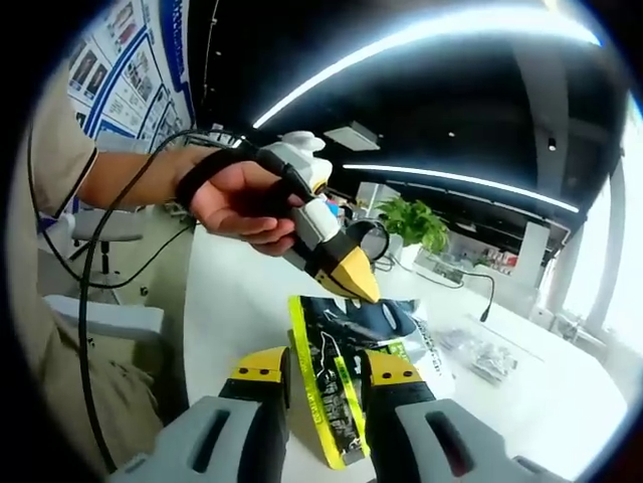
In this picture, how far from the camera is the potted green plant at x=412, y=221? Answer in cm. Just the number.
89
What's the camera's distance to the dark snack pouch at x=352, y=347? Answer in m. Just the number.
0.14
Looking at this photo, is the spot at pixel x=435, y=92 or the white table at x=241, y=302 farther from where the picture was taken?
spot at pixel x=435, y=92
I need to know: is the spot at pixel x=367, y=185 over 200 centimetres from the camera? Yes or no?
yes
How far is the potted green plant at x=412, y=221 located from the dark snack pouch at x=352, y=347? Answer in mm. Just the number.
841
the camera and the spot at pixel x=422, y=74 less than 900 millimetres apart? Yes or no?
no
